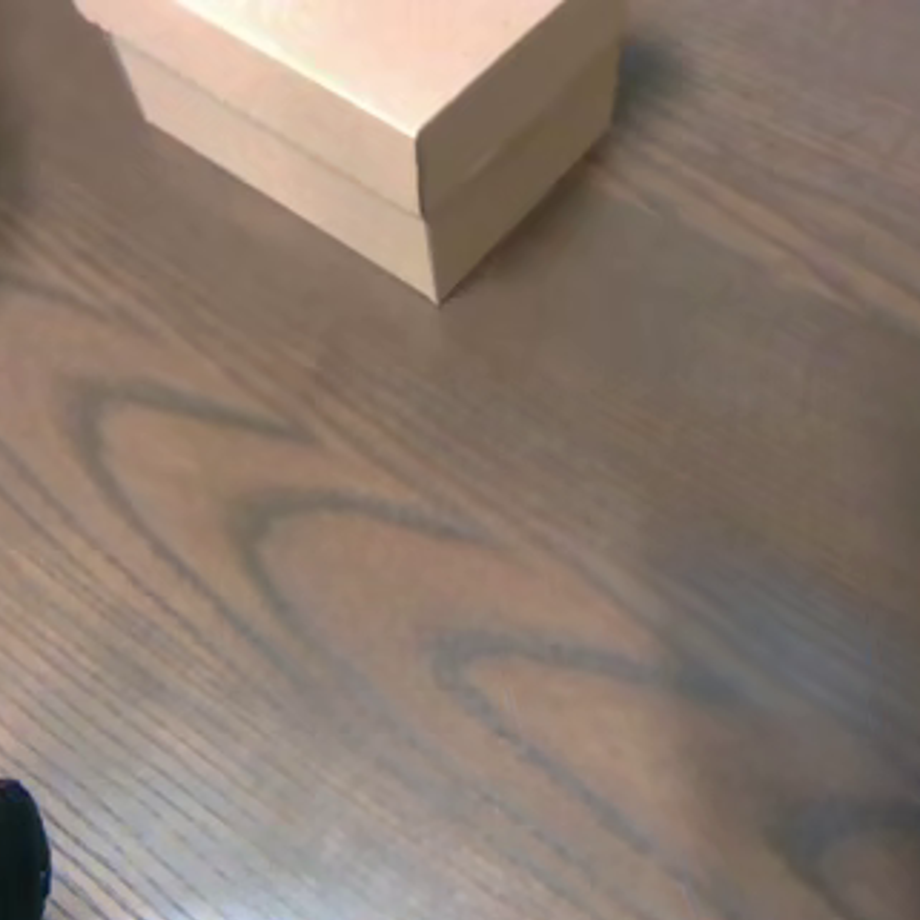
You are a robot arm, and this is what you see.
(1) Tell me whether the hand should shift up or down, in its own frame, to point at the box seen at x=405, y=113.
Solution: up
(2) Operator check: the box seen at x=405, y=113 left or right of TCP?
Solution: left
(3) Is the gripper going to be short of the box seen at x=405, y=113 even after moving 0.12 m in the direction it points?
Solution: yes
